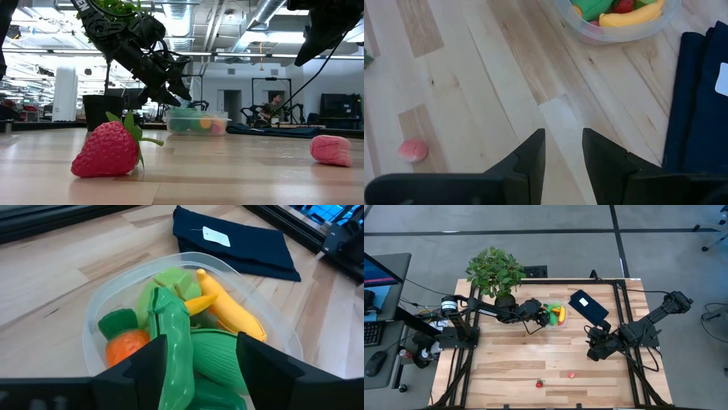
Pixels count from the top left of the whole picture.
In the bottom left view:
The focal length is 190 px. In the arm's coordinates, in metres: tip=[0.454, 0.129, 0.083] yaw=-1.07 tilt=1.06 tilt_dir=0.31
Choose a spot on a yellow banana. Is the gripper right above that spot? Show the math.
Yellow banana: at (236, 316)
Where the gripper would land: (189, 355)
Gap right in the image ~ 0.057 m
Gap up in the image ~ 0.059 m
Image right, in the arm's axes = (cos(yaw), sin(yaw)) = (cos(-1.07), sin(-1.07)) = (0.480, -0.877)
Image up, in the arm's axes = (-sin(yaw), cos(yaw)) = (0.877, 0.480)
Move = gap right * image right + gap up * image up = 0.057 * (0.480, -0.877) + 0.059 * (0.877, 0.480) = (0.079, -0.022) m
Target = tip + move = (0.454, 0.129) + (0.079, -0.022) = (0.533, 0.107) m
Length of the move = sqrt(0.079**2 + (-0.022)**2) = 0.082 m
Lined up (within 0.02 m)? 0.082 >= 0.02, so no
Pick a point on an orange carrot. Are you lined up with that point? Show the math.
Orange carrot: at (128, 344)
Where the gripper would land: (189, 355)
Gap right in the image ~ -0.041 m
Gap up in the image ~ 0.011 m
Image right, in the arm's axes = (cos(yaw), sin(yaw)) = (cos(-1.07), sin(-1.07)) = (0.480, -0.877)
Image up, in the arm's axes = (-sin(yaw), cos(yaw)) = (0.877, 0.480)
Move = gap right * image right + gap up * image up = -0.041 * (0.480, -0.877) + 0.011 * (0.877, 0.480) = (-0.010, 0.041) m
Target = tip + move = (0.454, 0.129) + (-0.010, 0.041) = (0.444, 0.170) m
Length of the move = sqrt((-0.010)**2 + 0.041**2) = 0.042 m
Lined up (within 0.02 m)? 0.042 >= 0.02, so no
